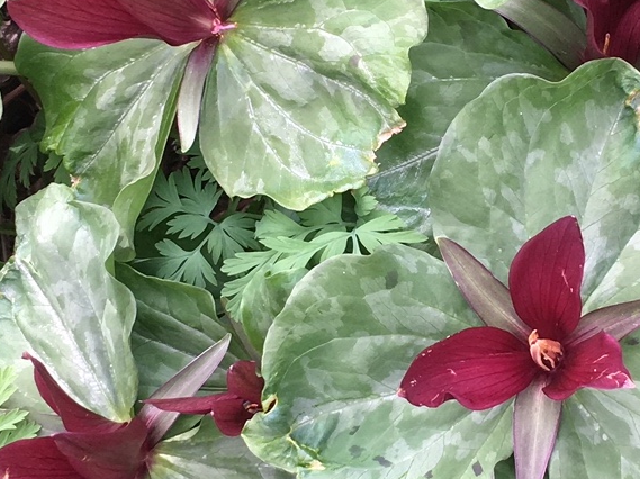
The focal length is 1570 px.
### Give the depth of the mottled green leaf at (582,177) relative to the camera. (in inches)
around 19.7 in

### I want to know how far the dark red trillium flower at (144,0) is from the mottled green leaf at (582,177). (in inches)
around 5.8 in

